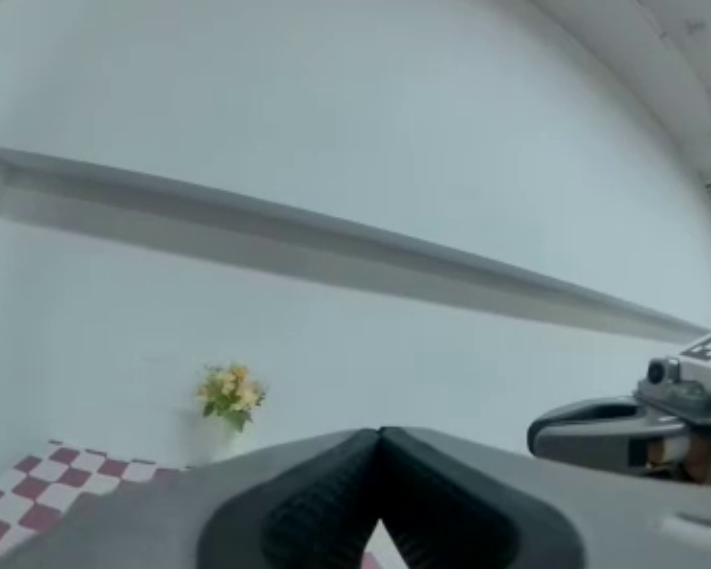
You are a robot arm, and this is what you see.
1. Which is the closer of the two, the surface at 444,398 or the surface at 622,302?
surface at 444,398
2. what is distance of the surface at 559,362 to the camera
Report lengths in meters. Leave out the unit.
1.252
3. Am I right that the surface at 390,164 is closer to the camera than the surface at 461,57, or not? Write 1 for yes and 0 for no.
1
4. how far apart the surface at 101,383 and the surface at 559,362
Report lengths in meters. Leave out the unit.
1.700
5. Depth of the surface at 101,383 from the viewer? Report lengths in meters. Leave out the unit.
0.712
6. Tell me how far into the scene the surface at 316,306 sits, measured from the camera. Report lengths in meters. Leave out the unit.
0.924
